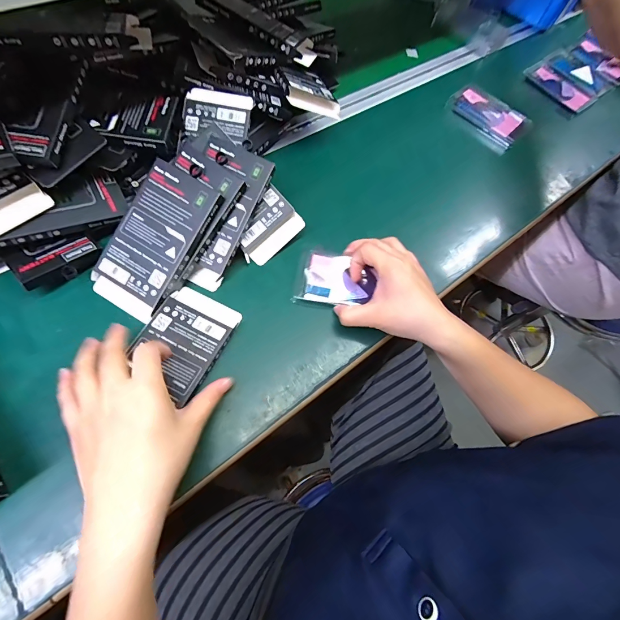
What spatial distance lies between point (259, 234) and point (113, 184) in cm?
17.0

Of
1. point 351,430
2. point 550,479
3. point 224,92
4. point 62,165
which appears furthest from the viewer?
point 351,430

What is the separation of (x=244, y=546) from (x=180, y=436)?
30.8cm

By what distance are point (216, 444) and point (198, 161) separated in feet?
0.936

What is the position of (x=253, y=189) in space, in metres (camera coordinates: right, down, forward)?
(-0.062, -0.132, 0.351)

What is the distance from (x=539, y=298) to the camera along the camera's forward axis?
0.678m

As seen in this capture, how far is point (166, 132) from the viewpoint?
358 mm

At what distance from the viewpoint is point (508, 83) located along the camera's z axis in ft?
2.012

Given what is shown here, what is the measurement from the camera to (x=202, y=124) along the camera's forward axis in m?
0.377

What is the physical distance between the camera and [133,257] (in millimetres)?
328

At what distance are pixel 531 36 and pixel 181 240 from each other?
854 millimetres

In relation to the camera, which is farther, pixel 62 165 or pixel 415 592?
pixel 62 165

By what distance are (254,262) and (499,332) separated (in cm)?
99.4

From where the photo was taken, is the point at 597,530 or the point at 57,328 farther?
the point at 57,328

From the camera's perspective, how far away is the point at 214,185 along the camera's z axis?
1.102 ft

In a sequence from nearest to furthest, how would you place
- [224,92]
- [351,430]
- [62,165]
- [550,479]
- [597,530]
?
1. [597,530]
2. [550,479]
3. [62,165]
4. [224,92]
5. [351,430]

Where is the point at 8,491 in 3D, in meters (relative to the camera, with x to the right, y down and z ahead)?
(-0.248, 0.150, 0.265)

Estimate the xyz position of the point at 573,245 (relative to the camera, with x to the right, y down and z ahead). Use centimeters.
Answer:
(48.1, -11.7, 58.8)

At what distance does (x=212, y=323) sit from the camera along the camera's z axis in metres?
0.332

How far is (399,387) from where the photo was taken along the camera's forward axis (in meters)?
0.490

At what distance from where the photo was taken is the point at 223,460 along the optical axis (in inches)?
11.45

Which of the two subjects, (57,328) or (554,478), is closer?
(554,478)

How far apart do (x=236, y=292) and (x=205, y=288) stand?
3.5 cm
